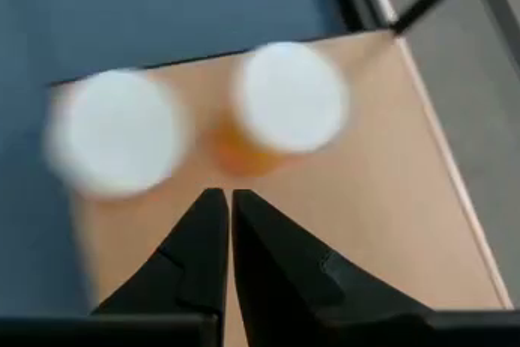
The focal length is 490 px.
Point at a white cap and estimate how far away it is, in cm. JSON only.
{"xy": [290, 98], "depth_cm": 18.8}
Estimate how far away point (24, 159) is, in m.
0.269
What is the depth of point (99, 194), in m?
0.171
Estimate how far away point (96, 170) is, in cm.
16.9
